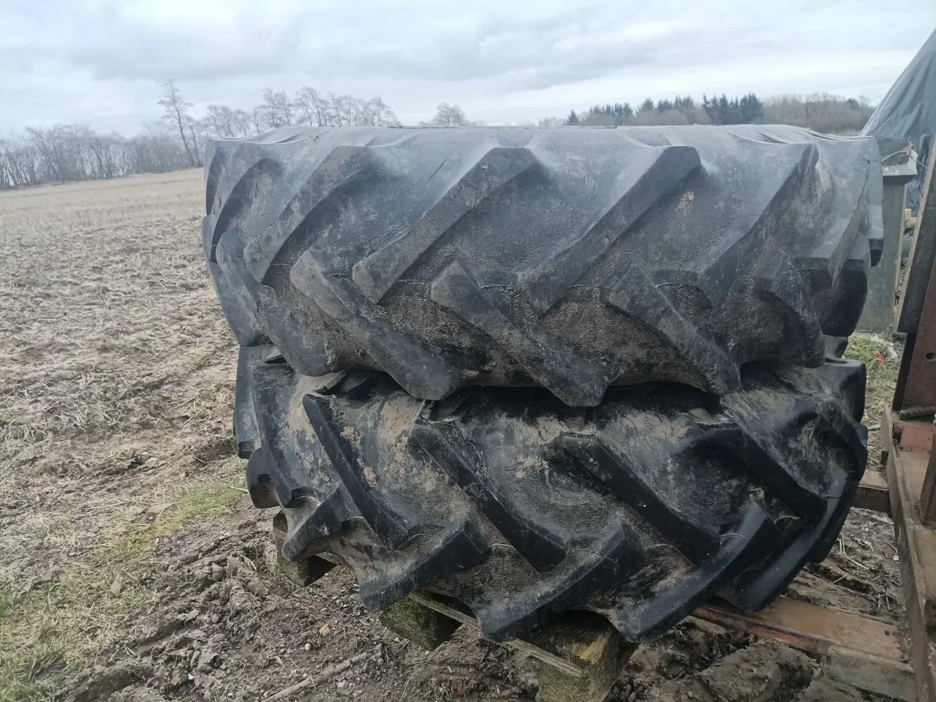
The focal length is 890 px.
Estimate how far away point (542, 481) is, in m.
2.07
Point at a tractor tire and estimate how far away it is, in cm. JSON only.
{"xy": [544, 251], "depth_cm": 193.8}
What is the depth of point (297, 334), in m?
2.22
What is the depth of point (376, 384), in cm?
232.6
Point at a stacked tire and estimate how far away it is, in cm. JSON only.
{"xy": [548, 360], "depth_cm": 197.5}
